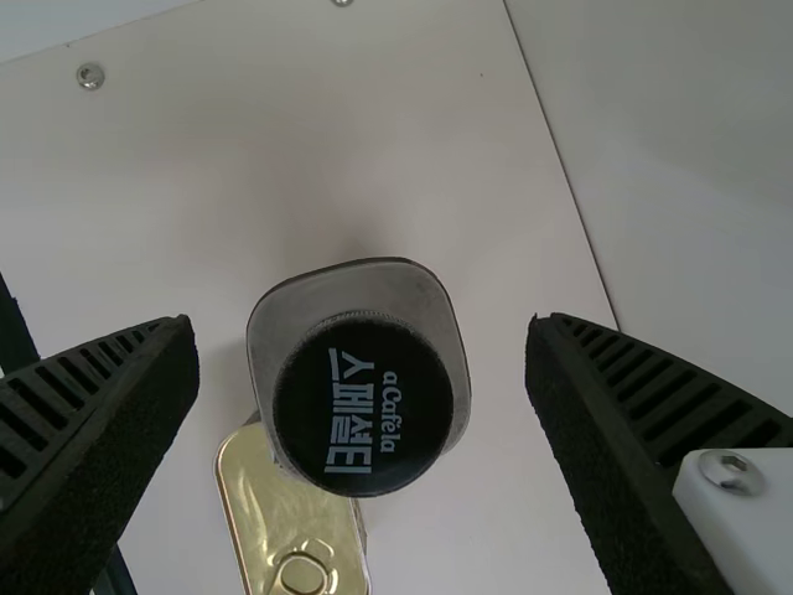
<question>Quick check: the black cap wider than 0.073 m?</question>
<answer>No</answer>
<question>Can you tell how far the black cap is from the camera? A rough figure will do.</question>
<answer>Roughly 0.10 m</answer>
